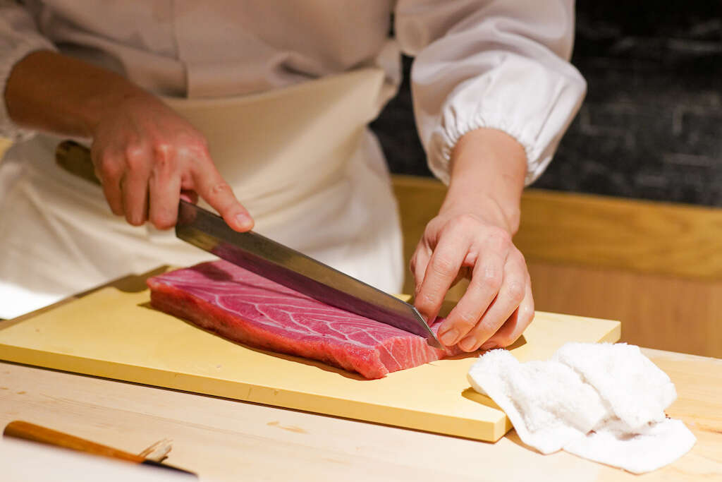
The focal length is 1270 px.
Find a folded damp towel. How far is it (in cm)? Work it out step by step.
Location: (588, 404)
Edges: (469, 371), (694, 437)
Size in pixels = sqrt((694 - 469)^2 + (437 - 371)^2) = 234 px
Physical size: about 18.1 cm
Distance from the camera = focal length * physical size / size in pixels = 1270 * 18.1 / 234 = 98.2 cm
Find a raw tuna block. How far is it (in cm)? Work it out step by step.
Location: (287, 321)
Edges: (148, 279), (453, 353)
Size in pixels = sqrt((453 - 148)^2 + (353 - 279)^2) = 314 px
Physical size: about 28.3 cm
Distance from the camera = focal length * physical size / size in pixels = 1270 * 28.3 / 314 = 114.5 cm
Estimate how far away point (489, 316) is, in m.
1.084
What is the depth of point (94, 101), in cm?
129.1
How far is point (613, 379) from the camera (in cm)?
97.6
